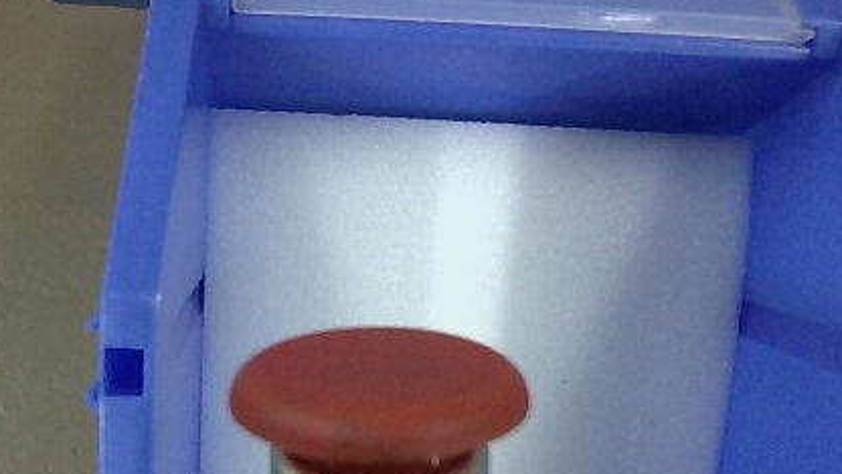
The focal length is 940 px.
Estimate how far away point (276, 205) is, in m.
0.297
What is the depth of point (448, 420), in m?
0.127
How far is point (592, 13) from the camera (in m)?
0.258
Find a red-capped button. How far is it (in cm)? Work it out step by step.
Pixel: (367, 404)
Endpoints: (231, 404), (527, 404)
Span in pixels = 527 - 231 = 296 px
True span: about 4.3 cm
Depth = focal length * true span / span in pixels = 940 * 4.3 / 296 = 13.7 cm
